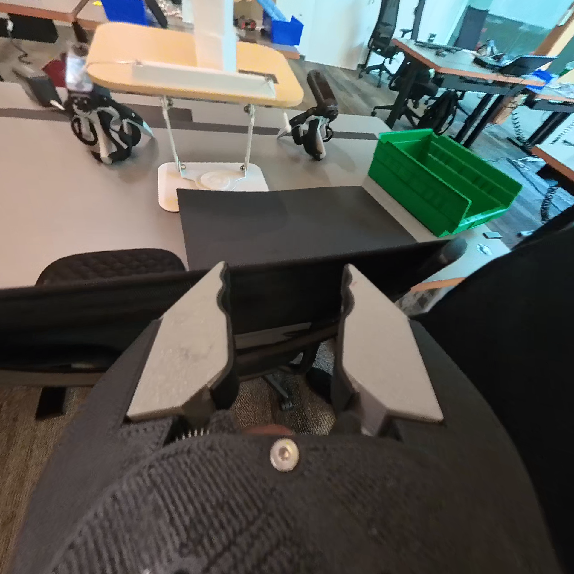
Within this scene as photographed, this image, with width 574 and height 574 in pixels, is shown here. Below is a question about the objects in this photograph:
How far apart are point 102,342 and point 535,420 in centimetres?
35.9

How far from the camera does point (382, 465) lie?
48 millimetres

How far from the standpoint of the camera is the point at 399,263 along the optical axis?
22.5 centimetres

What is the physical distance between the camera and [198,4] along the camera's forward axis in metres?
0.348

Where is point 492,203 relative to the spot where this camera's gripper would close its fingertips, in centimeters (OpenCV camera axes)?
(50.9, -19.3, 44.4)

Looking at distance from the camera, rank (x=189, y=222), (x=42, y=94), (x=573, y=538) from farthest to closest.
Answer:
1. (x=42, y=94)
2. (x=189, y=222)
3. (x=573, y=538)

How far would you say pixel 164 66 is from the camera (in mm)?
348

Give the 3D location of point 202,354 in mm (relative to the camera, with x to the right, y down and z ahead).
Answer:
(-27, 21, 77)

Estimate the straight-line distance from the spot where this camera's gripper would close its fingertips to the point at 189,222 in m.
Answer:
0.347

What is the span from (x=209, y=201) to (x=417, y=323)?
47.1 centimetres

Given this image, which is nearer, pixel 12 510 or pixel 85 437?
pixel 85 437

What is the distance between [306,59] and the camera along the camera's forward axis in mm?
4010

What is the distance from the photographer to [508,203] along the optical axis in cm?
57.2

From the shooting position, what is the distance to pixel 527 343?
0.667 feet

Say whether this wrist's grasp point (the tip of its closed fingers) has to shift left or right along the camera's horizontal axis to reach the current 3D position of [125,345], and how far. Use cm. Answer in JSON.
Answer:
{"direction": "left", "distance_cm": 15.7}

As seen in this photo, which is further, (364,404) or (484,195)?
(484,195)

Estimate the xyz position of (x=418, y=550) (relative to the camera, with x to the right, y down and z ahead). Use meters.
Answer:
(0.021, 0.042, 0.039)

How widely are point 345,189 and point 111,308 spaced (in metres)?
0.563

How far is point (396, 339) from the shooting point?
83 mm

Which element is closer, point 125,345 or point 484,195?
point 125,345

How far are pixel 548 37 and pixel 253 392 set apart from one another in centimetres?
528.2

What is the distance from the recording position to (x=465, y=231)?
1.944ft

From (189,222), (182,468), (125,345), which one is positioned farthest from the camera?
(189,222)

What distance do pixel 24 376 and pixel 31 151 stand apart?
1.757 ft

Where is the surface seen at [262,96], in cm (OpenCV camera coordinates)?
(-4.1, -32.1, 40.5)

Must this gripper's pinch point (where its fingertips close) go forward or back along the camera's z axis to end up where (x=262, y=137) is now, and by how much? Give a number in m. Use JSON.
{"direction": "forward", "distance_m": 0.539}

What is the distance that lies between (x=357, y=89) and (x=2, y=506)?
498.2cm
